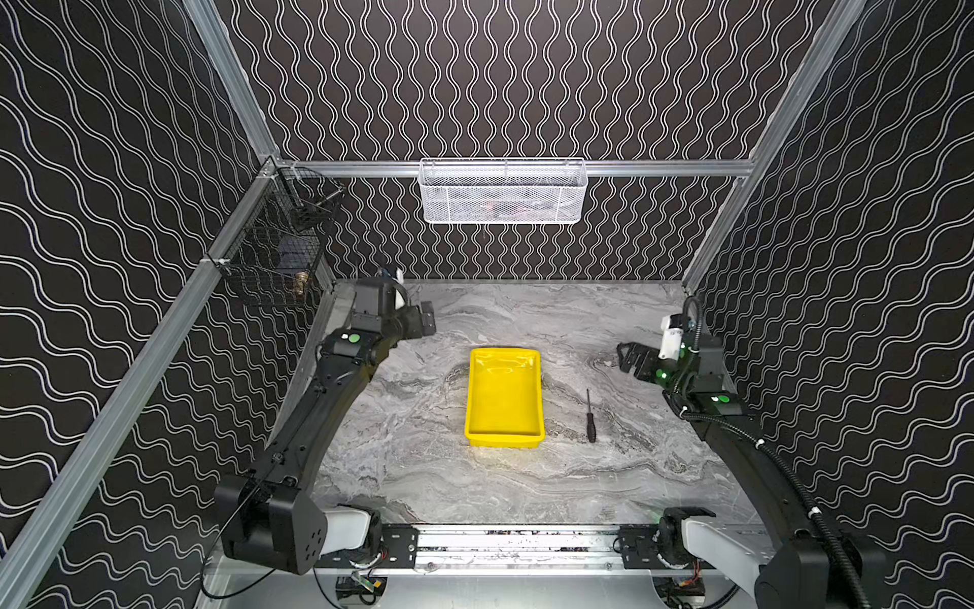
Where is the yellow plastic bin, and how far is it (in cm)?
(503, 408), 94.5 cm
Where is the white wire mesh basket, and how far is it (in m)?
(507, 196), 1.315 m
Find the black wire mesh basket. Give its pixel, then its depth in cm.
(272, 243), 96.1 cm
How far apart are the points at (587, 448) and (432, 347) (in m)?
0.49
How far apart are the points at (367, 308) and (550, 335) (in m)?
0.63
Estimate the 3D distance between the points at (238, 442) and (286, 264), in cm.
40.4
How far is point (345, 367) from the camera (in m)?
0.52
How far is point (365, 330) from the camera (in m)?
0.60
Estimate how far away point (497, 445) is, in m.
0.89
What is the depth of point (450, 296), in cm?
119.6
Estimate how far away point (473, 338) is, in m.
1.09
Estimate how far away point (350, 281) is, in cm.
127.0
